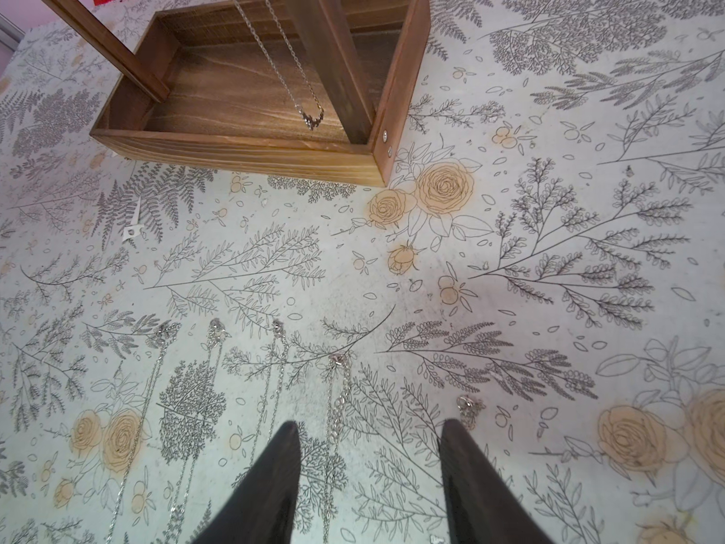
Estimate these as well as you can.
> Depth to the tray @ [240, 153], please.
22.9 cm
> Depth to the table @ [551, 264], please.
16.7 cm
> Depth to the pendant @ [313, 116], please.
25.4 cm
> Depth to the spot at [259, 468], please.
7.5 cm
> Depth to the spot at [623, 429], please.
13.8 cm
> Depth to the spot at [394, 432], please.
16.7 cm
